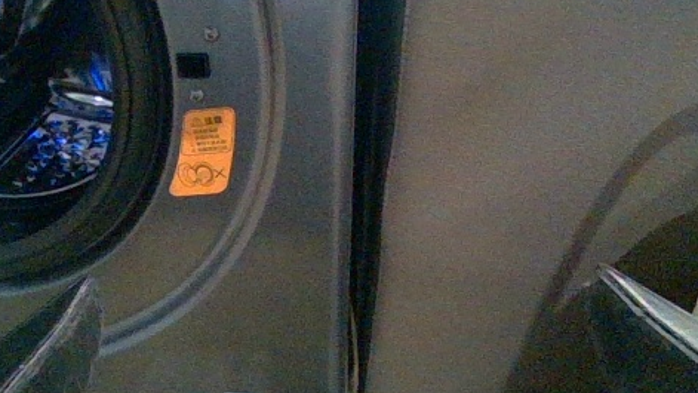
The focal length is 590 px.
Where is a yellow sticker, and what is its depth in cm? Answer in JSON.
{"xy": [203, 152], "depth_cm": 35.2}
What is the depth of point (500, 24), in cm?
31.5
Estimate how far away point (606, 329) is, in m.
0.094
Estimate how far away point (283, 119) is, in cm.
33.5
